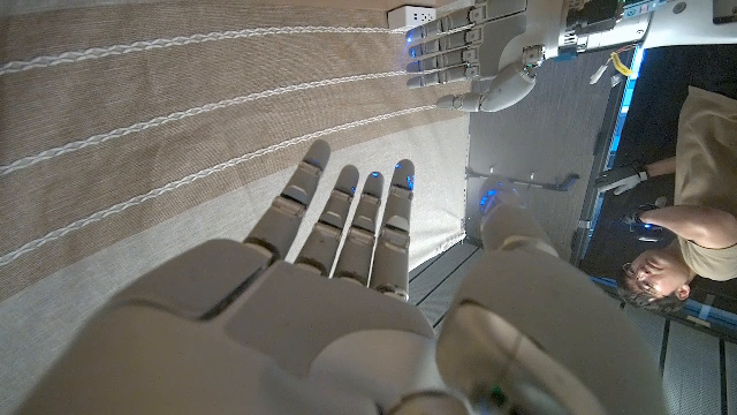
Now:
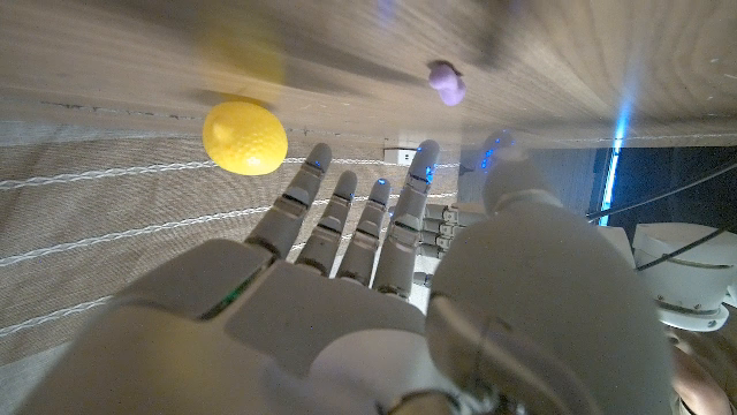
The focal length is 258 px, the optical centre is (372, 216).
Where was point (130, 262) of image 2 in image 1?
[148, 159]
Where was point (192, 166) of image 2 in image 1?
[179, 42]
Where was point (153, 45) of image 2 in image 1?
out of view
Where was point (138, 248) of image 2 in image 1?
[151, 143]
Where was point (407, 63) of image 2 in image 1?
out of view
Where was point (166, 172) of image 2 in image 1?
[152, 51]
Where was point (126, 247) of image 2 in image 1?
[138, 143]
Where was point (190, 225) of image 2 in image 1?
[197, 115]
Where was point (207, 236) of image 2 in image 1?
[218, 127]
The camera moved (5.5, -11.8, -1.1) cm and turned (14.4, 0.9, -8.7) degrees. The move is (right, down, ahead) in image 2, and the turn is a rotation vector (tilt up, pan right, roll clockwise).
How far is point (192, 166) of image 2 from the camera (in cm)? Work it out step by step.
In image 1: (179, 42)
Lens distortion: small, but non-square pixels can throw off triangulation
Depth ≈ 52.3 cm
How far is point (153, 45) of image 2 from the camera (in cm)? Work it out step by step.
In image 1: out of view, so can't triangulate
Depth ≈ 11.5 cm
